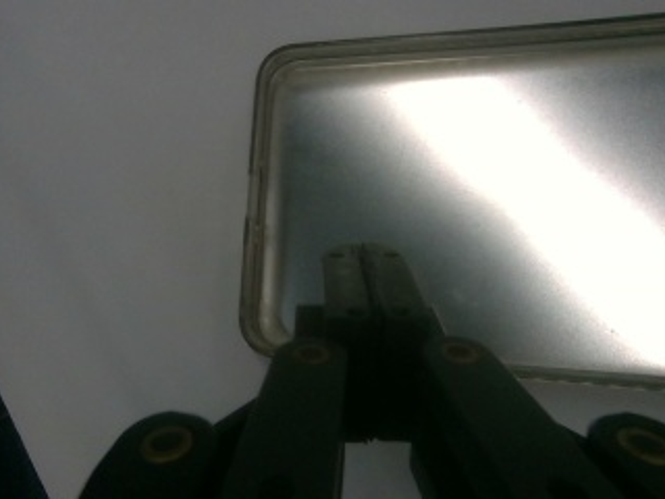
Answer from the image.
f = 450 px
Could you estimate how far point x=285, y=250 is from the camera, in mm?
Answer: roughly 122mm
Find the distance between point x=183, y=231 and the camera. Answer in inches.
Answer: roughly 5.0in
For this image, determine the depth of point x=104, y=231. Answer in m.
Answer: roughly 0.132m
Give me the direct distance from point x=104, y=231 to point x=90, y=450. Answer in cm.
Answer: roughly 6.2cm
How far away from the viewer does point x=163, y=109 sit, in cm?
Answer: roughly 13.3cm
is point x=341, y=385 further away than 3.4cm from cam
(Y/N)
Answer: Y
